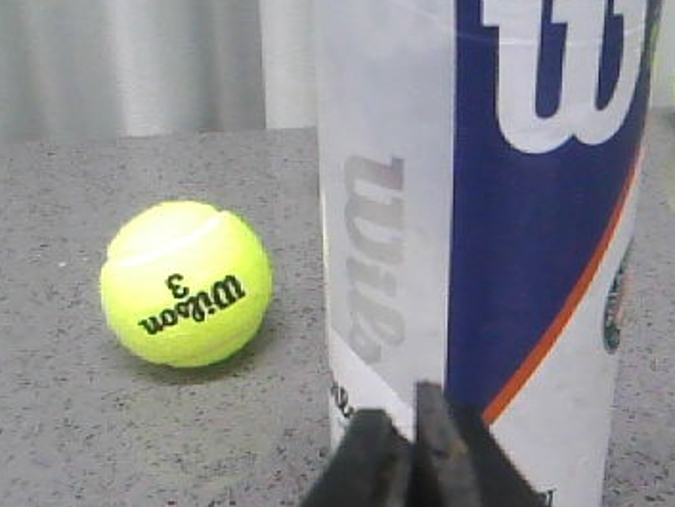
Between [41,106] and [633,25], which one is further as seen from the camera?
[41,106]

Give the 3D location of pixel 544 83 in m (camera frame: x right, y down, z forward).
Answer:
(0.038, -0.031, 0.171)

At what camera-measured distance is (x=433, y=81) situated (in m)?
0.173

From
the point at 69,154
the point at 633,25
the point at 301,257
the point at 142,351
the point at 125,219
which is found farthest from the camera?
the point at 69,154

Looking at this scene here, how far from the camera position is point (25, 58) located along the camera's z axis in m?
0.637

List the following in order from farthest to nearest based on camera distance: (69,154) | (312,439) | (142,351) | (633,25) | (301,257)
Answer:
(69,154)
(301,257)
(142,351)
(312,439)
(633,25)

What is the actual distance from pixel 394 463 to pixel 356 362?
112mm

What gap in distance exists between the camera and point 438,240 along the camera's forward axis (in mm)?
189

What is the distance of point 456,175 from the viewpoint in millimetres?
181

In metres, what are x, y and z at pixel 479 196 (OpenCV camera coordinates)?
(0.028, -0.011, 0.182)

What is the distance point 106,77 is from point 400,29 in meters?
0.492

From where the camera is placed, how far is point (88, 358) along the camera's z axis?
1.338 ft

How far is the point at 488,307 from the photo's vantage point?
0.194m

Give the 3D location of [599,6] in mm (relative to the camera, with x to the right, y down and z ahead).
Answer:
(47, -44, 166)

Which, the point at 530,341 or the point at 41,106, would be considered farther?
the point at 41,106

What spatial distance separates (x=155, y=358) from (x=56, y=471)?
5.7 cm

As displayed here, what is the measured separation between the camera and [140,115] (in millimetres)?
639

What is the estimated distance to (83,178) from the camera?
582mm

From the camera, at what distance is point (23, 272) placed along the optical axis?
1.566 feet

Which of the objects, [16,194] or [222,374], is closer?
[222,374]

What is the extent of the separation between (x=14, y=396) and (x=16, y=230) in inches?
6.19

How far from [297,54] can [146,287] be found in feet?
1.006
